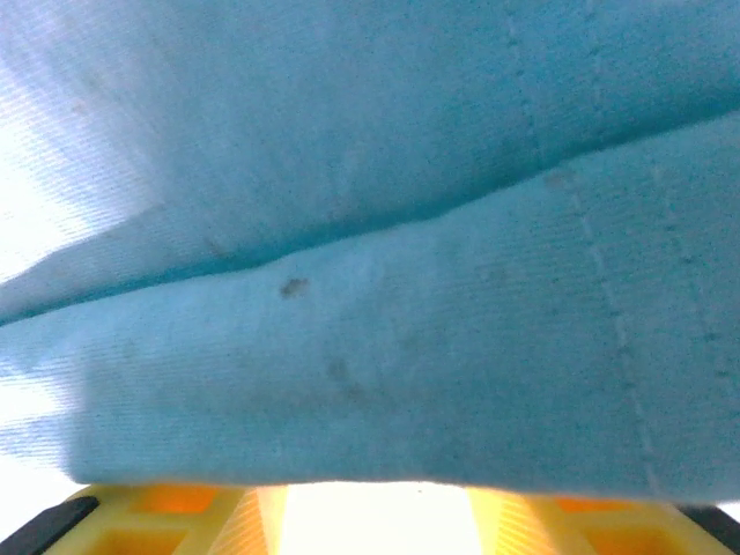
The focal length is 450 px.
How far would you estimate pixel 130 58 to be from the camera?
48mm

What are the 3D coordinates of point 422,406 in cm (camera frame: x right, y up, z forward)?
(0.6, -1.5, 5.4)

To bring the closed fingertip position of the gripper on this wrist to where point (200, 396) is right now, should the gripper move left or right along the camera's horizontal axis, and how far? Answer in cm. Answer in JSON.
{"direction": "left", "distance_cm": 2.4}

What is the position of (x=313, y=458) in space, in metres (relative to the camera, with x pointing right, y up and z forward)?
(-0.007, -0.023, 0.058)

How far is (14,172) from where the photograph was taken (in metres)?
0.057

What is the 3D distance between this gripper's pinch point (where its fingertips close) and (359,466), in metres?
0.038

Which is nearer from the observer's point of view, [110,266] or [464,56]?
[464,56]

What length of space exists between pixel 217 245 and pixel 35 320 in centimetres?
3.4

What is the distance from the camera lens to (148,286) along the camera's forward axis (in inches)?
2.69

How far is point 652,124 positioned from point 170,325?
2.47 inches

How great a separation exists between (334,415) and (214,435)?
0.017m

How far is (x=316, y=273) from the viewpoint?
0.057m

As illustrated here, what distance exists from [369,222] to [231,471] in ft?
0.125

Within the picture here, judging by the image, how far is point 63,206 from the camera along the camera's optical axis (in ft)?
0.198

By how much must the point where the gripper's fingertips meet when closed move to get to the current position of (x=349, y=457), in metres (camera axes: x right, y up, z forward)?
(-0.004, 0.013, -0.036)

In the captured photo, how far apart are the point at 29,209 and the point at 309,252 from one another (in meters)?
0.039

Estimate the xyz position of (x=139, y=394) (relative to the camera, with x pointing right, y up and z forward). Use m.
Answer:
(-0.032, -0.015, 0.062)

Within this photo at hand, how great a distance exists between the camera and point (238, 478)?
0.061m

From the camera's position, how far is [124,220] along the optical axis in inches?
2.41

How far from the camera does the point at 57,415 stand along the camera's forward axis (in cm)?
6.5

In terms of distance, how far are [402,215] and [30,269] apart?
57 mm

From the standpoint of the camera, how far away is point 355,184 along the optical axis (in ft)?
0.181
